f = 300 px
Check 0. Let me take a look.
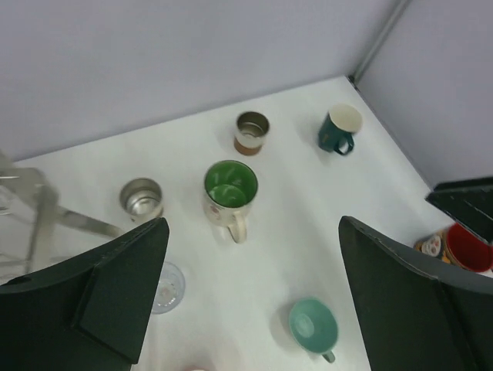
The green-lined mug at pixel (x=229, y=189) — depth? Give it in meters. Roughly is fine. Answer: 0.65 m
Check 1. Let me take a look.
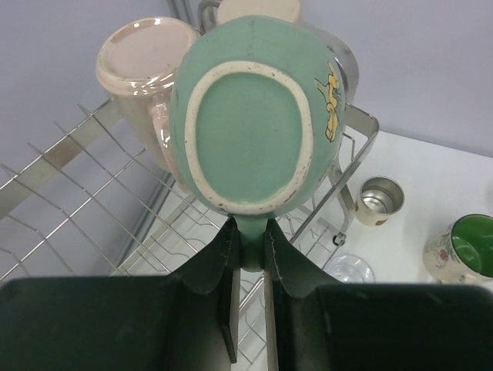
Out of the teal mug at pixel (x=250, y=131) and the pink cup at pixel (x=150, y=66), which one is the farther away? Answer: The pink cup
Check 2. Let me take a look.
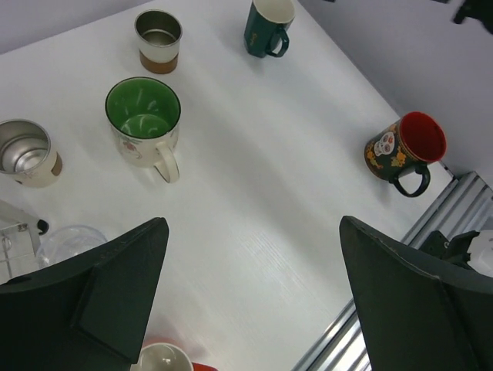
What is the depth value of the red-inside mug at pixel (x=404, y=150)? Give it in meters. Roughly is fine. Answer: 0.54 m
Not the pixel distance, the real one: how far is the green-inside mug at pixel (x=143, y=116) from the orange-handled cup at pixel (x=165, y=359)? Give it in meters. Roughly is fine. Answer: 0.36 m
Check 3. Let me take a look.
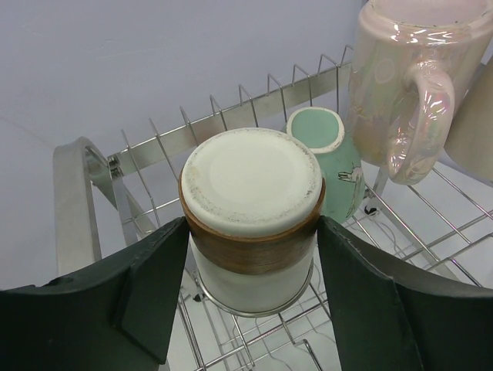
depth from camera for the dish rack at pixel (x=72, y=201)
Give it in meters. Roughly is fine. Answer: 0.18 m
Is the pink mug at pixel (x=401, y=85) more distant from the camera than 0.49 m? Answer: No
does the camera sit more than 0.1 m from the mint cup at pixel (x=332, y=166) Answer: Yes
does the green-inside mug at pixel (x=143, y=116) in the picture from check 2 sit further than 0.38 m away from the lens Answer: Yes
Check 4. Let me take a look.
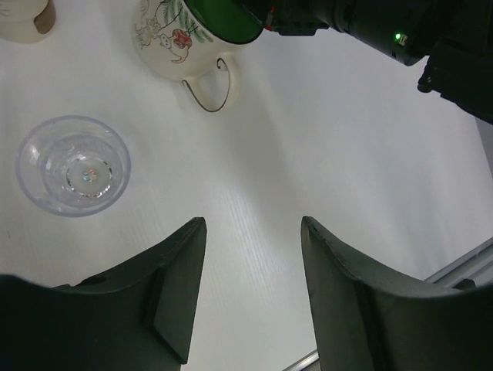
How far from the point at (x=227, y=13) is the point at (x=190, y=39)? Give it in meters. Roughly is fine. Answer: 0.04 m
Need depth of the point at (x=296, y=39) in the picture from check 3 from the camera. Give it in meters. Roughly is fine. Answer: 0.48 m
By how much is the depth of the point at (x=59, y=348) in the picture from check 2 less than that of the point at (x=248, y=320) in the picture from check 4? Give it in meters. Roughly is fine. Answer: 0.31 m
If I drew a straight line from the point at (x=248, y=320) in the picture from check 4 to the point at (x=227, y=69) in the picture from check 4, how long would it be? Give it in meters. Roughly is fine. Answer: 0.30 m
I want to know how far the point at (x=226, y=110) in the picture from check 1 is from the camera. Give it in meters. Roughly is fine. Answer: 0.09 m
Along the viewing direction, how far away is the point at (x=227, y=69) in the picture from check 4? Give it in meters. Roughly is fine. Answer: 0.30 m
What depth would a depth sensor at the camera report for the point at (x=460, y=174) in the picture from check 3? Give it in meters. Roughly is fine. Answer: 0.65 m
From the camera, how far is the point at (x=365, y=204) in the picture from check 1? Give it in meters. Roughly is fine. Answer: 0.55 m
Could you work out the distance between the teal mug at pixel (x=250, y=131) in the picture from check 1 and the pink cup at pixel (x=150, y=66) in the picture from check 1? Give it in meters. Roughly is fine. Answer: 0.16 m
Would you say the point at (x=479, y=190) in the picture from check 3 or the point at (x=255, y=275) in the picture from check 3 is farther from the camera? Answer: The point at (x=479, y=190) in the picture from check 3
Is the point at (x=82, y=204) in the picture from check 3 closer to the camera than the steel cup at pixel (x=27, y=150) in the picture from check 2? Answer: Yes
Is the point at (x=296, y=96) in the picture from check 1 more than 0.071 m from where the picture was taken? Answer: Yes
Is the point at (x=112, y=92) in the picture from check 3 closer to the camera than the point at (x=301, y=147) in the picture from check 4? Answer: Yes
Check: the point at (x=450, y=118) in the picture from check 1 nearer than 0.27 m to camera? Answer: No
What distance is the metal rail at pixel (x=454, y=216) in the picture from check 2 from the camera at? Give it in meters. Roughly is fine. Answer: 0.66 m
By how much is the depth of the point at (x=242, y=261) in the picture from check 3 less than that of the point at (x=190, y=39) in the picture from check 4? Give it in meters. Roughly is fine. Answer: 0.15 m
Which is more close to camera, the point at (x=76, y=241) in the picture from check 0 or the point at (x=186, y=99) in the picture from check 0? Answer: The point at (x=76, y=241) in the picture from check 0
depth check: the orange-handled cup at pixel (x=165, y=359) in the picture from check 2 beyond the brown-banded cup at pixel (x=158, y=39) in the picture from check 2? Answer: No
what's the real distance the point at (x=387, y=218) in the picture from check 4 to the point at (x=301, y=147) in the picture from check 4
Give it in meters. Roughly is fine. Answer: 0.19 m
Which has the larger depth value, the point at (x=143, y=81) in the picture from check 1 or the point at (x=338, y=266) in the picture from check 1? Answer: The point at (x=338, y=266) in the picture from check 1
